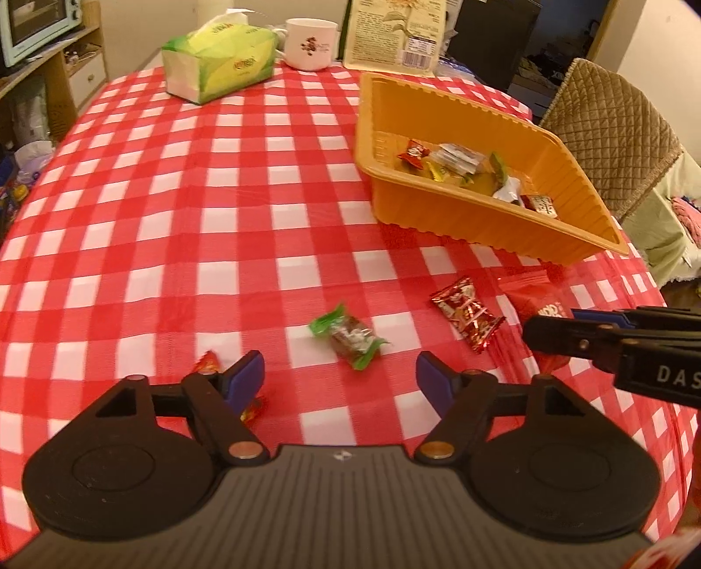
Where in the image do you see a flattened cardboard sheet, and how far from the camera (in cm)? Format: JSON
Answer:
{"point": null, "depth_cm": null}
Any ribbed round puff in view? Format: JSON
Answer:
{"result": false}
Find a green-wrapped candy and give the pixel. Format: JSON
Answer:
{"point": [348, 337]}
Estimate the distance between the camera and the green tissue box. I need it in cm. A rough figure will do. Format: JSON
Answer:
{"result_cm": 32}
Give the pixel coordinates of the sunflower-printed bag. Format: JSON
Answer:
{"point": [394, 34]}
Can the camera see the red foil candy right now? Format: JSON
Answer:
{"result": true}
